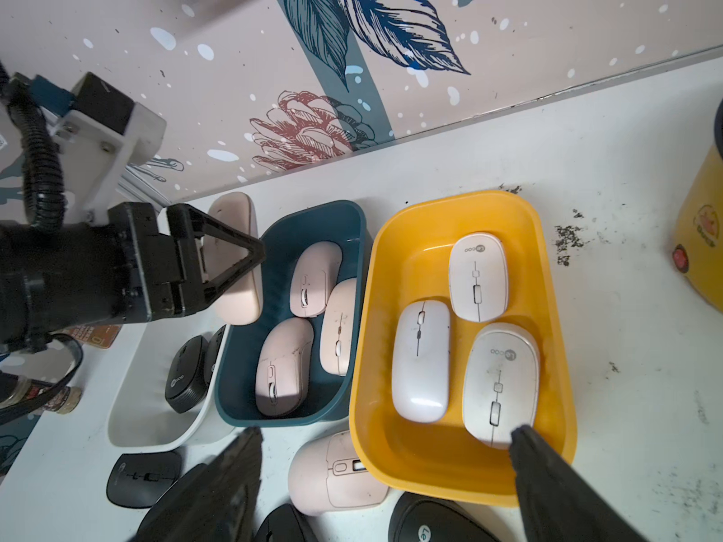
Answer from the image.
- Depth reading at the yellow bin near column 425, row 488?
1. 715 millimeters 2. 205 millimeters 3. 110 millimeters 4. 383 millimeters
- 2.
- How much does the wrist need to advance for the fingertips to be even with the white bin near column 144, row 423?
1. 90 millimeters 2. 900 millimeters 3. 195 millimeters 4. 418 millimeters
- 3.
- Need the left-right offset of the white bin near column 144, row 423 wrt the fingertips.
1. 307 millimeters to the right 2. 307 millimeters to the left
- 2.
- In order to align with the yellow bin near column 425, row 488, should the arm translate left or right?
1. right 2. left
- 1.
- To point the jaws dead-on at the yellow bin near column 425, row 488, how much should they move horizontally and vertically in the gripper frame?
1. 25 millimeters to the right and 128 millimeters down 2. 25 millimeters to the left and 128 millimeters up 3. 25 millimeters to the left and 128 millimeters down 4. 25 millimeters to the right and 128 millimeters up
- 1.
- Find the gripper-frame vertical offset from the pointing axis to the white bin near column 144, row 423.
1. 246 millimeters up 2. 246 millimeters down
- 2.
